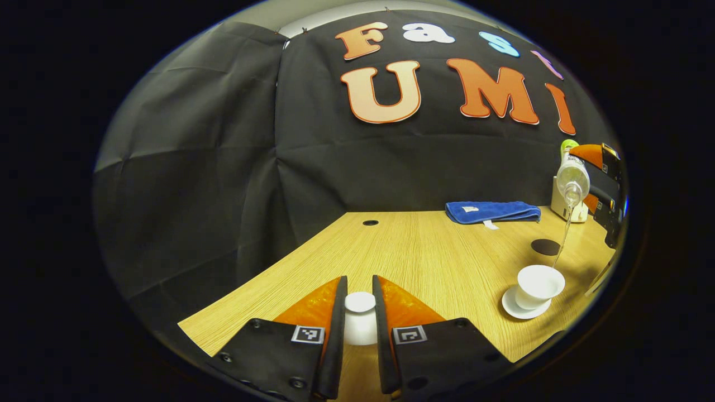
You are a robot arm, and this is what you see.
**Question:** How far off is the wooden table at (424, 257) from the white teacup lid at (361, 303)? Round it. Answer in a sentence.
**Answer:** A straight line from the white teacup lid at (361, 303) to the wooden table at (424, 257) would be 31 centimetres long.

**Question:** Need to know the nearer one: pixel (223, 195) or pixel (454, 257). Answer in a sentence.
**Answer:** Comparing pixel (223, 195) with pixel (454, 257), the nearer to the camera is pixel (454, 257).

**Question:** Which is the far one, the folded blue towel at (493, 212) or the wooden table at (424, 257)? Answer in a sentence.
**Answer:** Of the folded blue towel at (493, 212) and the wooden table at (424, 257), the more distant from the viewpoint is the folded blue towel.

